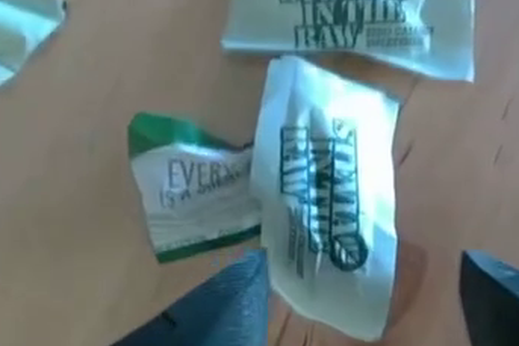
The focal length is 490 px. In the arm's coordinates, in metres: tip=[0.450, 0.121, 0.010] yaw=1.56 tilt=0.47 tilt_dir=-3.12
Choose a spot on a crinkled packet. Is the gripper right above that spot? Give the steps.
Crinkled packet: at (392, 15)
Going straight down, the gripper lands at: (370, 268)
Error right in the image ≈ 0.006 m
Error up in the image ≈ 0.062 m
Image right, in the arm's axes = (cos(yaw), sin(yaw)) = (cos(1.56), sin(1.56)) = (0.011, 1.000)
Image up, in the arm's axes = (-sin(yaw), cos(yaw)) = (-1.000, 0.011)
Move = error right × image right + error up × image up = 0.006 × (0.011, 1.000) + 0.062 × (-1.000, 0.011) = (-0.062, 0.007) m
Goal = tip + move = (0.450, 0.121) + (-0.062, 0.007) = (0.388, 0.128) m
Distance to move = √((-0.062)² + 0.007²) = 0.062 m
Lined up (within 0.02 m)? 0.062 ≥ 0.02, so no
